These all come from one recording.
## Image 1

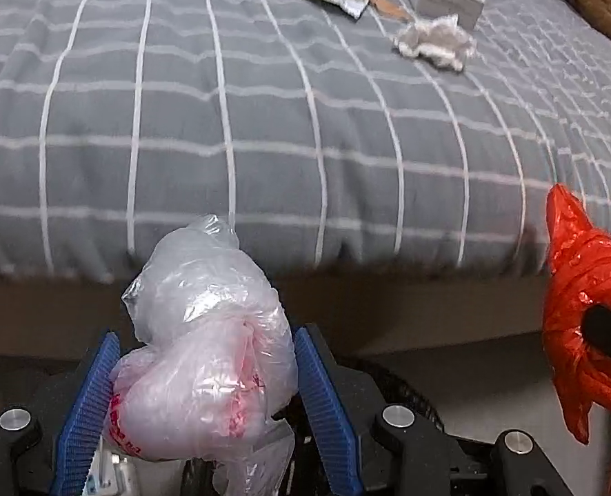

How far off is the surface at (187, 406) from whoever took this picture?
8.3 cm.

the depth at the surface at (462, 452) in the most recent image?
7.7 cm.

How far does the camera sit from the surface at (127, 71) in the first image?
20.5 cm.

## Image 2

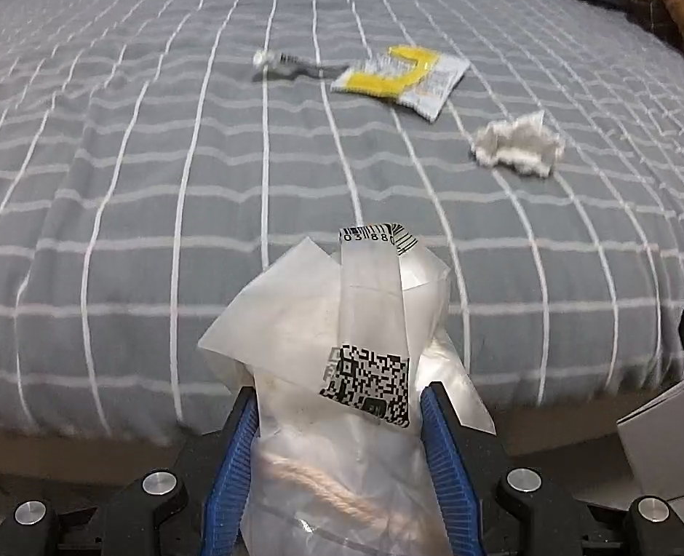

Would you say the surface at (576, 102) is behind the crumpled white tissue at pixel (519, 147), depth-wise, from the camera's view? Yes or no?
Yes.

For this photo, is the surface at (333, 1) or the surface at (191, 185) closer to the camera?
The surface at (191, 185).

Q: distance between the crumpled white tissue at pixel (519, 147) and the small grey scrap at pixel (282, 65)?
20.2 cm.

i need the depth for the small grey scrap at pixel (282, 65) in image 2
34.1 cm.

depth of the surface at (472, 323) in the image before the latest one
43.1 cm.

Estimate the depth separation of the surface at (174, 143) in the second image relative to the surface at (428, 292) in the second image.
14.1 cm.

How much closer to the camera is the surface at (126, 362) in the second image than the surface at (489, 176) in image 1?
5.4 cm.

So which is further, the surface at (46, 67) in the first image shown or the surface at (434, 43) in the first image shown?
The surface at (434, 43) in the first image shown.

